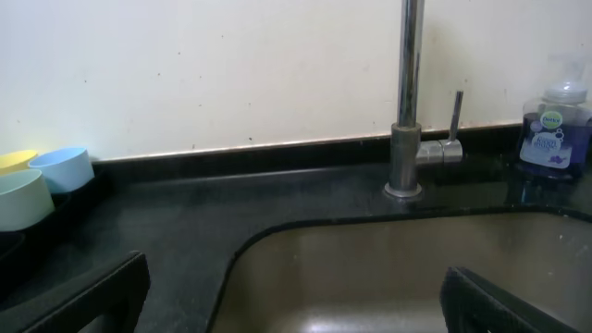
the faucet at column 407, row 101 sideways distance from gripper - Right 13 centimetres.
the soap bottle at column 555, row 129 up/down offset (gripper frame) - Down 6 centimetres.
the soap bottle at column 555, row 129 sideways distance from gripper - Right 33 centimetres.
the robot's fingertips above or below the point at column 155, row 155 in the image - Below.
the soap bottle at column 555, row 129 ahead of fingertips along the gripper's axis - 30 centimetres.
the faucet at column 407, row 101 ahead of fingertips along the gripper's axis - 29 centimetres.
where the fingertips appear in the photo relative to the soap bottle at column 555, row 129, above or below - Below.
